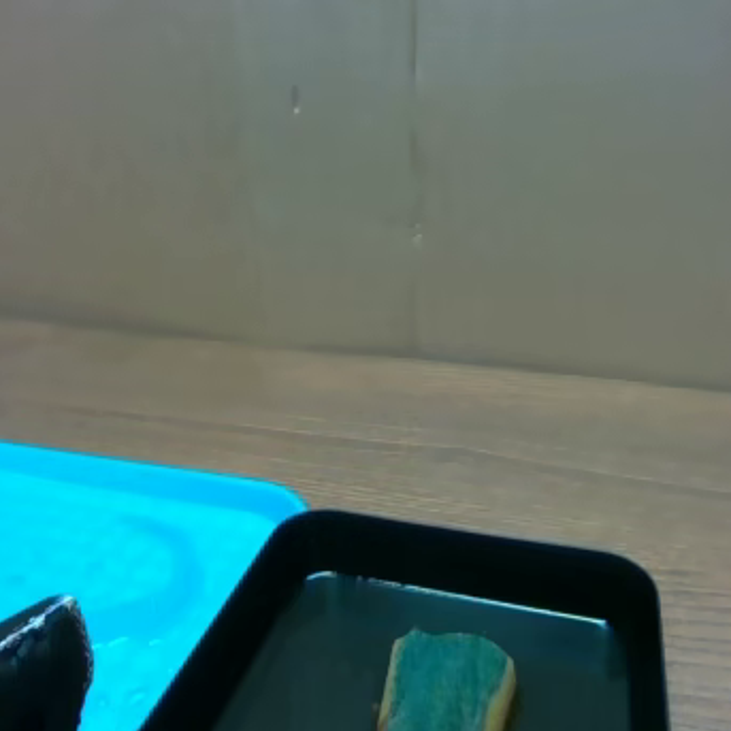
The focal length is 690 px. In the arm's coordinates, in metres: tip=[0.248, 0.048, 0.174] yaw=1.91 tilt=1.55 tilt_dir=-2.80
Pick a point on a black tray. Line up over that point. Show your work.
Black tray: pixel (359, 578)
Spot straight below the gripper: below the image
Gap right in the image ≈ -0.031 m
Gap up in the image ≈ 0.217 m
Image right, in the arm's axes = (cos(yaw), sin(yaw)) = (cos(1.91), sin(1.91)) = (-0.333, 0.943)
Image up, in the arm's axes = (-sin(yaw), cos(yaw)) = (-0.943, -0.333)
Move = gap right × image right + gap up × image up = -0.031 × (-0.333, 0.943) + 0.217 × (-0.943, -0.333) = (-0.194, -0.101) m
Goal = tip + move = (0.248, 0.048) + (-0.194, -0.101) = (0.054, -0.053) m
Length of the move = √((-0.194)² + (-0.101)²) = 0.219 m
Lined up to begin with (within 0.02 m)? 0.219 ≥ 0.02, so no
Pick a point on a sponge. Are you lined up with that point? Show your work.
Sponge: pixel (452, 674)
Spot straight below the gripper: below the image
Gap right in the image ≈ 0.015 m
Gap up in the image ≈ 0.129 m
Image right, in the arm's axes = (cos(yaw), sin(yaw)) = (cos(1.91), sin(1.91)) = (-0.333, 0.943)
Image up, in the arm's axes = (-sin(yaw), cos(yaw)) = (-0.943, -0.333)
Move = gap right × image right + gap up × image up = 0.015 × (-0.333, 0.943) + 0.129 × (-0.943, -0.333) = (-0.127, -0.029) m
Goal = tip + move = (0.248, 0.048) + (-0.127, -0.029) = (0.121, 0.019) m
Length of the move = √((-0.127)² + (-0.029)²) = 0.130 m
Lined up (within 0.02 m)? 0.130 ≥ 0.02, so no
